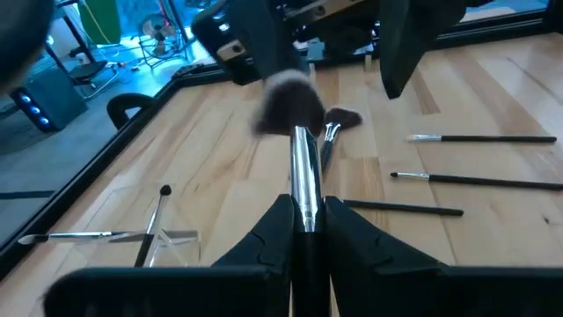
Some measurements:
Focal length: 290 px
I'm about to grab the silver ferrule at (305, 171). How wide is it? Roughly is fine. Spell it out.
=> One centimetre
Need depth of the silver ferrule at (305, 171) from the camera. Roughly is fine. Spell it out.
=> Eleven centimetres
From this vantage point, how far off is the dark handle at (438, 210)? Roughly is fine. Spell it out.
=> Twenty-six centimetres
